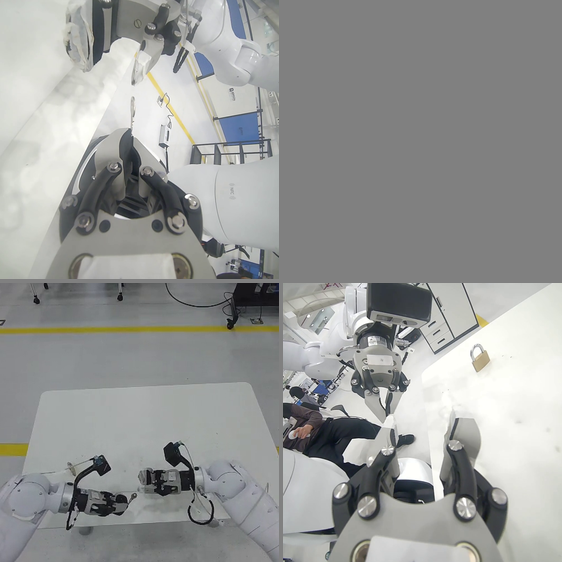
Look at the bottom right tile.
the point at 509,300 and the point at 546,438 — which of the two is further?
the point at 509,300

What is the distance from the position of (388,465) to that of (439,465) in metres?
0.21

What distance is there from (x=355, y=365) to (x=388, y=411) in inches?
3.39

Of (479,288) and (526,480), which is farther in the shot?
(479,288)

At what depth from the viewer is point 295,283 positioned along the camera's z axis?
312.4 cm

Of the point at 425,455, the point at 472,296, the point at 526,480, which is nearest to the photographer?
the point at 526,480

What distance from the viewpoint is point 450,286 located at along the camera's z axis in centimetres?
145.4

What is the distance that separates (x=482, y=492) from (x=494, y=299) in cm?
311.1

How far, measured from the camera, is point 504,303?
1852mm

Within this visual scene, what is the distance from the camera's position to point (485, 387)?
31.0 cm

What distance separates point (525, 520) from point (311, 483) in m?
0.45

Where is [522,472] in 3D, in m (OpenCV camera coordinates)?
(0.140, 0.069, 0.193)

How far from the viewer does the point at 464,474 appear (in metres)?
0.07

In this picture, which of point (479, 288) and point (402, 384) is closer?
point (402, 384)

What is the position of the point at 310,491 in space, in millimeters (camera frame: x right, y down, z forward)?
(-284, 179, 311)

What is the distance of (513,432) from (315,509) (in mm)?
479

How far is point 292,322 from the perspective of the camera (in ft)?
11.67

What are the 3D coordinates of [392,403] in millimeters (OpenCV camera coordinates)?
(-40, -27, 183)

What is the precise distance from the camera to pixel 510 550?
15.7cm

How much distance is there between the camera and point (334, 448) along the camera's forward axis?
107.7 centimetres

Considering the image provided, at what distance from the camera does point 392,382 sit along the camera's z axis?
19.8 cm

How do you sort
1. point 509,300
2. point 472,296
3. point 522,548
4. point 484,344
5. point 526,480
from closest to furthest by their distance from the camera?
point 522,548
point 526,480
point 484,344
point 509,300
point 472,296
